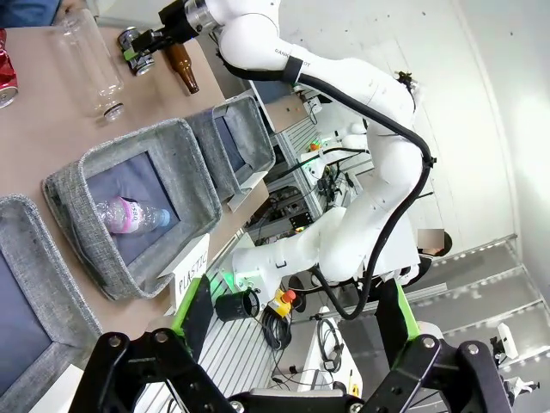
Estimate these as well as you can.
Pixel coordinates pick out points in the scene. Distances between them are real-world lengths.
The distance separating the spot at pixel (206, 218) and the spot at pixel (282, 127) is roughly 1.4 metres.
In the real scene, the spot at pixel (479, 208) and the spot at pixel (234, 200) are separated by 3.7 metres, point to point.
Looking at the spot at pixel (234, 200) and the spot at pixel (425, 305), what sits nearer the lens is the spot at pixel (234, 200).
